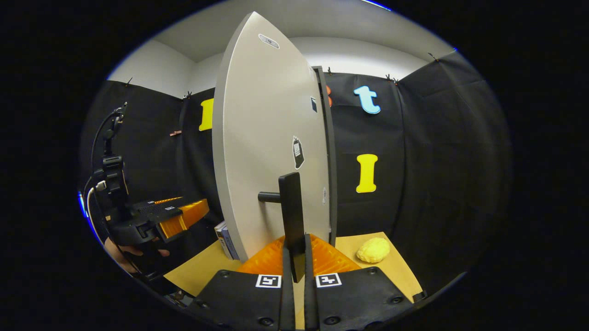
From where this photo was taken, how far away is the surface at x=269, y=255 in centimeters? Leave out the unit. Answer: 9.0
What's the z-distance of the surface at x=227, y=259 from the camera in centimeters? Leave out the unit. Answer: 50.1
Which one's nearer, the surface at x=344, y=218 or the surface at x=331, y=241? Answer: surface at x=331, y=241
